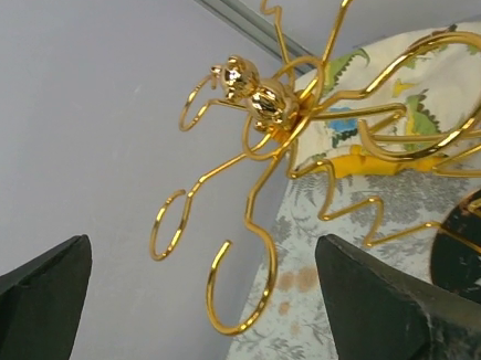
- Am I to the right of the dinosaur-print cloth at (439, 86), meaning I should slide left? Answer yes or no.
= no
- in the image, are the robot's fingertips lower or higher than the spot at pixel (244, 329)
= higher
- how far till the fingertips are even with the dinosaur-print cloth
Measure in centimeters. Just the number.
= 29.2
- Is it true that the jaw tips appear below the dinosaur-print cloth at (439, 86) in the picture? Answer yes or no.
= yes
